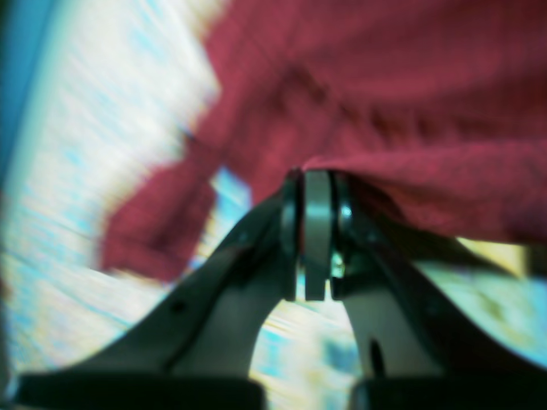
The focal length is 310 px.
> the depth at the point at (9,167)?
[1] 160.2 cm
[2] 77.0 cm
2
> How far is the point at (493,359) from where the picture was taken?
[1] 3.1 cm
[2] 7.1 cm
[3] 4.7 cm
3
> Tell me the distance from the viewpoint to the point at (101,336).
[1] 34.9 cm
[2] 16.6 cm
1
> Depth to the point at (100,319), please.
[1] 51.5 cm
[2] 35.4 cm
2
